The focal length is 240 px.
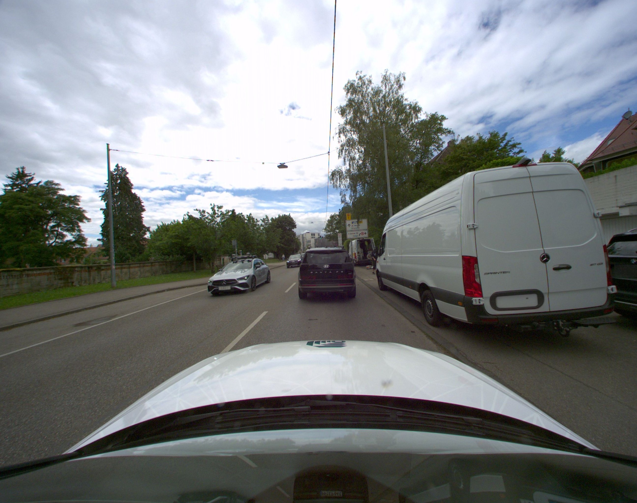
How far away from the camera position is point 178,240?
2280cm

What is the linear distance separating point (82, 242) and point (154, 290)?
4394 centimetres

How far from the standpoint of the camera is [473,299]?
330cm

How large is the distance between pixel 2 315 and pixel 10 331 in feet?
8.80

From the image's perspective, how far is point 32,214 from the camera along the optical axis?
3286 centimetres

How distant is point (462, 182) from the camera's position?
352cm

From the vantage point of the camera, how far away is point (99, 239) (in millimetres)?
42110

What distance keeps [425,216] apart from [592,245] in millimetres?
2298

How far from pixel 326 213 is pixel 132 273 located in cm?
1957

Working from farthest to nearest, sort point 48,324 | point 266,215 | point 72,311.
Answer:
point 266,215 → point 72,311 → point 48,324

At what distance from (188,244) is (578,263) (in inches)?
1025

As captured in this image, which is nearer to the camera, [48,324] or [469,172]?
[469,172]

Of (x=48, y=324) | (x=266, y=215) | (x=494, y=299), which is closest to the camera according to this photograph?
(x=494, y=299)

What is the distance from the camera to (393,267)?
22.5ft

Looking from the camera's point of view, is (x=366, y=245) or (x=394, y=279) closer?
(x=394, y=279)

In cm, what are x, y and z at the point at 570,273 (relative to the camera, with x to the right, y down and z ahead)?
(337, 32, 325)

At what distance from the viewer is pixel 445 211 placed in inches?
155

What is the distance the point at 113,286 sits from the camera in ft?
44.5

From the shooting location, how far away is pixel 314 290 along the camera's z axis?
718 cm

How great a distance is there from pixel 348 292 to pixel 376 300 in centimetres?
94

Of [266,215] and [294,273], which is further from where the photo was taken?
[266,215]

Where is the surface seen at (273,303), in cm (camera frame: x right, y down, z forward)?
(-151, 160, 727)

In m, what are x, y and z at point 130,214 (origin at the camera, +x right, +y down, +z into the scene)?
(-35.62, -6.56, 44.19)
